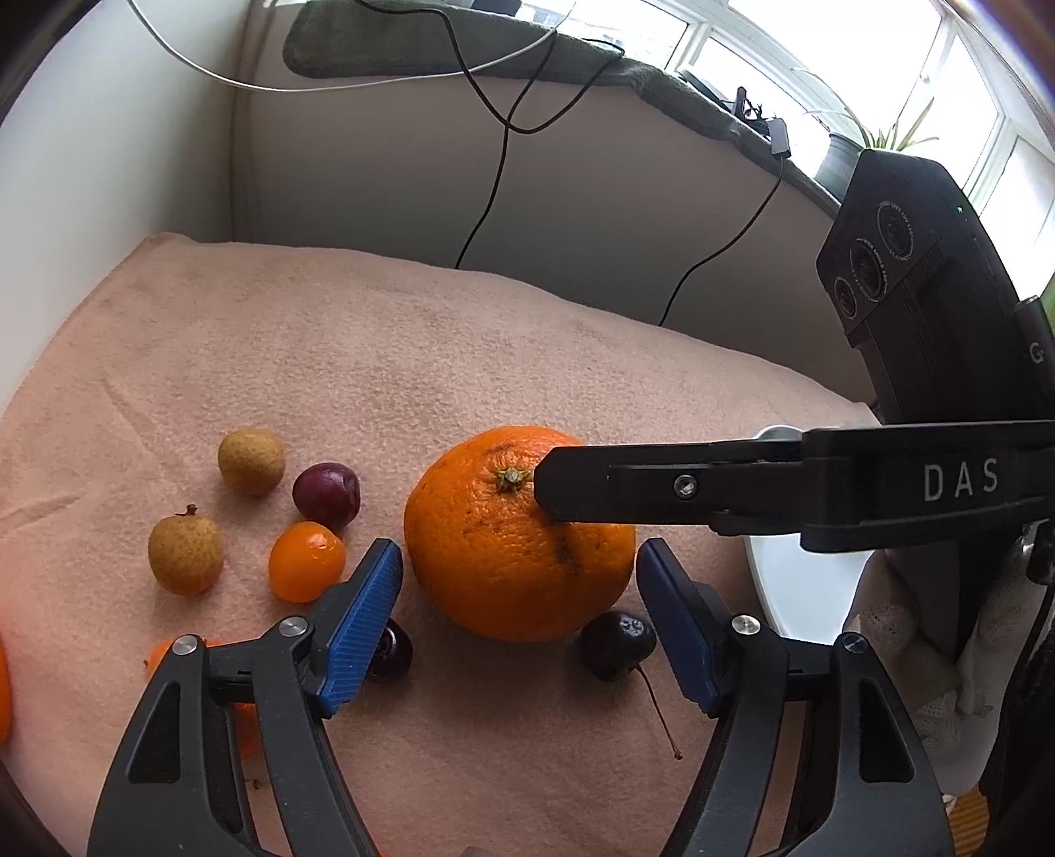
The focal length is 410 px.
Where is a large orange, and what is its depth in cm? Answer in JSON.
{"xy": [521, 538], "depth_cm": 9.9}
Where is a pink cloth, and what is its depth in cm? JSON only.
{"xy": [396, 356], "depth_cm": 18.9}
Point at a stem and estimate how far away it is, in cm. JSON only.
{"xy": [656, 707], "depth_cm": 12.2}
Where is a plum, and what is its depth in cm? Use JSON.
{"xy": [327, 488], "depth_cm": 12.6}
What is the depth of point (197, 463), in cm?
12.4
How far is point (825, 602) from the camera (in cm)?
18.0
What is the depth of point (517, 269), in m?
0.387
